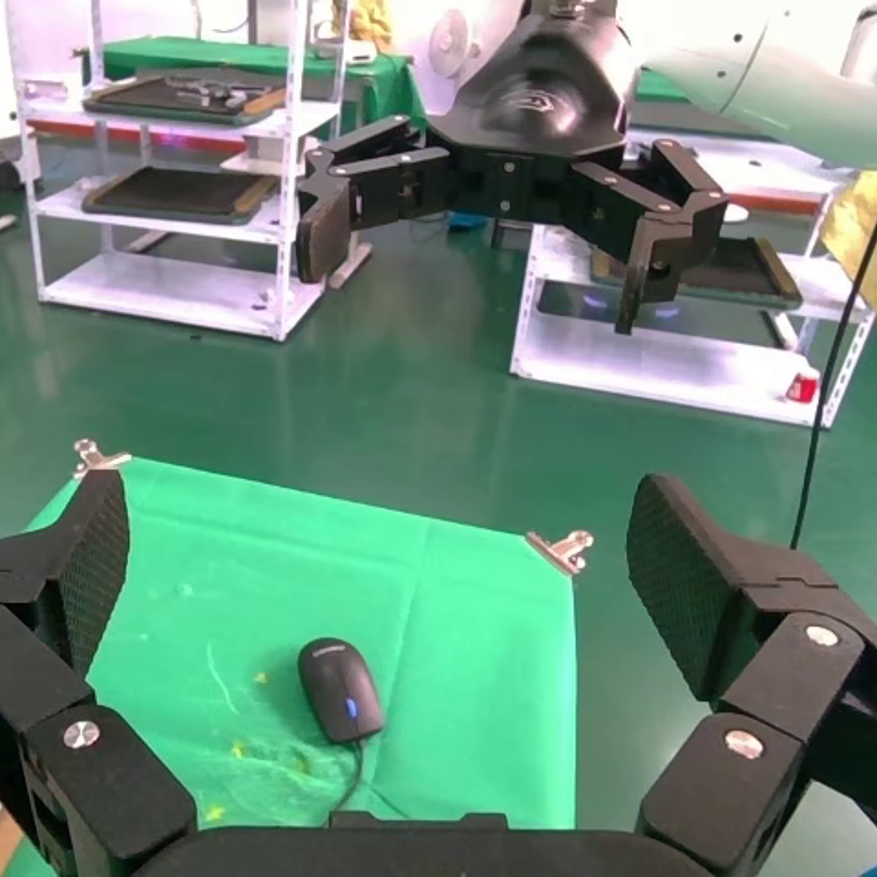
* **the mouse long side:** 93mm.
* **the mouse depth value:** 665mm.
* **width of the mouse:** 57mm.
